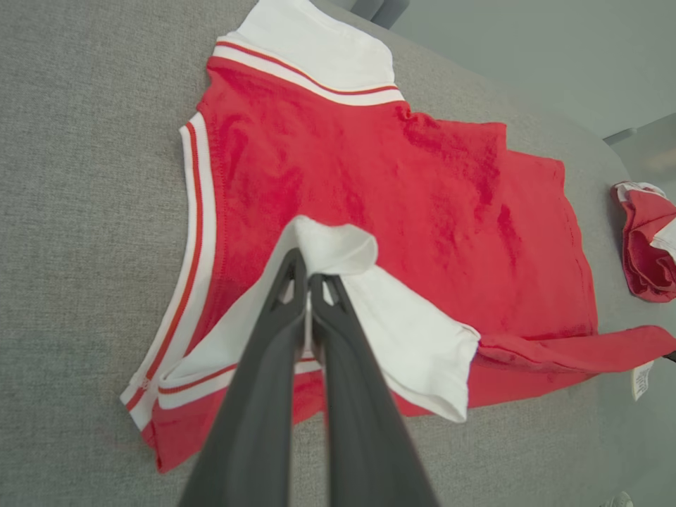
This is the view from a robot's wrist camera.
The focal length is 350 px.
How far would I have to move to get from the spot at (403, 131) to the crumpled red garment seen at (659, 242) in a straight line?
37.3 cm
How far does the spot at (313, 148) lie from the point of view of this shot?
22.4 cm
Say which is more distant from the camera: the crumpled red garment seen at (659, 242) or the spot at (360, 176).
The crumpled red garment seen at (659, 242)
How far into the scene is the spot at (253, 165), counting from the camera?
18.8 cm
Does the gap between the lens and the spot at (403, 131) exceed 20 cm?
Yes
